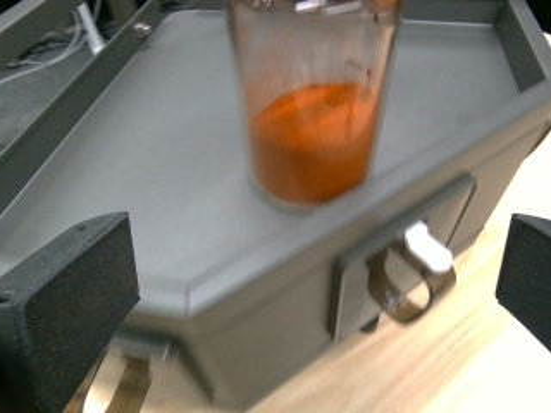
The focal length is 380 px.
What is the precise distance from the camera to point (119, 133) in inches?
9.01

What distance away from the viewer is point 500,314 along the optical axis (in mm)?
259

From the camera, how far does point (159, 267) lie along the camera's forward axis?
169 millimetres

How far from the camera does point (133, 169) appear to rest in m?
0.209

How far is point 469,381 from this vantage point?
232 mm

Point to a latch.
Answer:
(410, 267)

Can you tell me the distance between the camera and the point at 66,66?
1775mm

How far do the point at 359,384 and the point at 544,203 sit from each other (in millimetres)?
233

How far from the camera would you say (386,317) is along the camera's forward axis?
0.863 ft

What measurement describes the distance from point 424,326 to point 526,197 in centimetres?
16.6

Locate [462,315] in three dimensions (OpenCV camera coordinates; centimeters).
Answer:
(13.2, 7.7, 26.0)

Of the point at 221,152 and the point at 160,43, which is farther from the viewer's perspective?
the point at 160,43

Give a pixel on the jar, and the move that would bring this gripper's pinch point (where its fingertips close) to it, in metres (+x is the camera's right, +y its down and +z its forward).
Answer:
(314, 129), offset (0.005, -0.040, 0.046)

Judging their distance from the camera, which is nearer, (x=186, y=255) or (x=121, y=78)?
(x=186, y=255)

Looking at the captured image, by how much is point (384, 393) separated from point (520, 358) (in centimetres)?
9.3

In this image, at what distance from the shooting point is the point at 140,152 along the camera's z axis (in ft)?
0.713

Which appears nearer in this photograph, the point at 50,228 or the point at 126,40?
the point at 50,228

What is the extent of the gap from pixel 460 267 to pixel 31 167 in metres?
0.296

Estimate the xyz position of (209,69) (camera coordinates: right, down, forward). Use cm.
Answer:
(-4.7, -9.8, 26.9)
